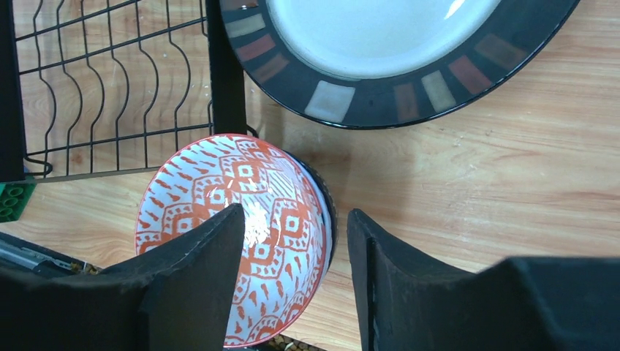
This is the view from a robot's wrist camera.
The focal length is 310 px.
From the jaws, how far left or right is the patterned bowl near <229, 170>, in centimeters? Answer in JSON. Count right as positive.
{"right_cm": -3.9}
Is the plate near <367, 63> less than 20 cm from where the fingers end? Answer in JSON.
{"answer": true}
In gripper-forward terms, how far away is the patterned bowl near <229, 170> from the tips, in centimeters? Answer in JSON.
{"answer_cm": 3.7}
